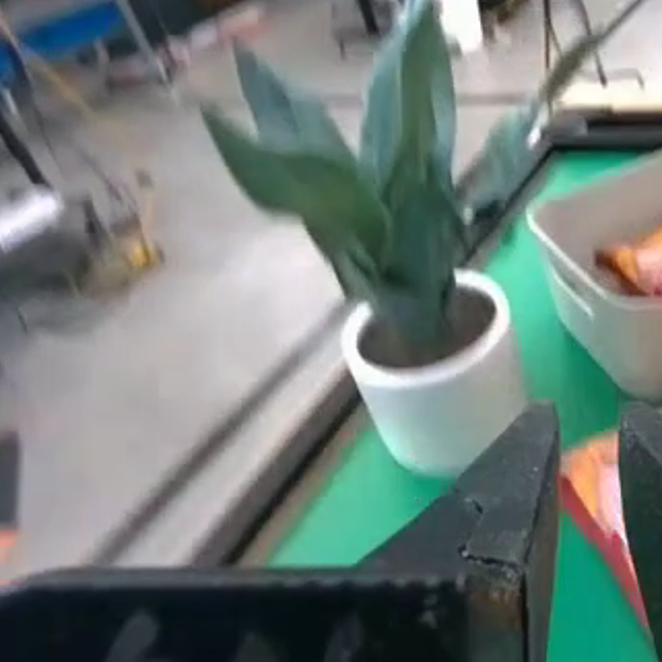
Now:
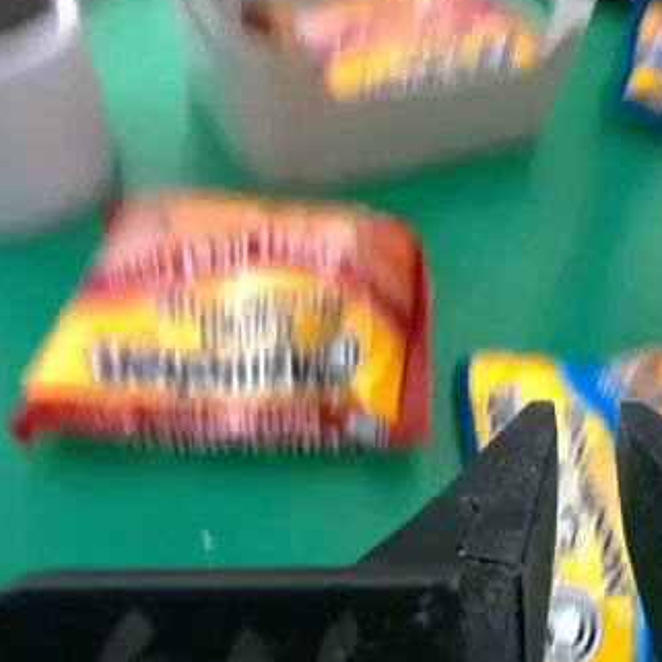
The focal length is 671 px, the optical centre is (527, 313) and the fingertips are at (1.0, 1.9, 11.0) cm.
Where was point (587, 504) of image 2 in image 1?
out of view
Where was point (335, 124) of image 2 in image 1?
out of view
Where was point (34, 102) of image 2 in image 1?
[488, 380]
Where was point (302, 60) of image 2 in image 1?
[650, 286]
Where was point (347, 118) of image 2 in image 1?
out of view
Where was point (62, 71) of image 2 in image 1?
[502, 353]
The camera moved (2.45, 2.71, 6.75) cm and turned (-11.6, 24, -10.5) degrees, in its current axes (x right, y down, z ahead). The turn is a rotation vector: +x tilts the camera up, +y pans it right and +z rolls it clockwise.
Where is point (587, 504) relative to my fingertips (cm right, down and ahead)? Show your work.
In image 1: out of view, so can't triangulate
Depth by eye ~ 22.4 cm
Right of the camera = (x - centre x) * depth / focal length = (587 - 527) * 22.4 / 671 = 2.0 cm
Down from the camera = (y - centre y) * depth / focal length = (504 - 313) * 22.4 / 671 = 6.4 cm
Offset = (right, down, depth) - fingertips = (2.0, 6.4, 22.4) - (1.0, 1.9, 11.0) = (1.0, 4.5, 11.4) cm
If I closed now, would that point be between the fingertips? no
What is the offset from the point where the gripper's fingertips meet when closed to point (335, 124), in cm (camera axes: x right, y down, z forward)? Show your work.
In image 1: out of view, so can't triangulate
Depth by eye ~ 30.2 cm
Right of the camera = (x - centre x) * depth / focal length = (335 - 527) * 30.2 / 671 = -8.6 cm
Down from the camera = (y - centre y) * depth / focal length = (124 - 313) * 30.2 / 671 = -8.5 cm
Offset = (right, down, depth) - fingertips = (-8.6, -8.5, 30.2) - (1.0, 1.9, 11.0) = (-9.6, -10.4, 19.2) cm
If I closed now, would that point be between the fingertips? no
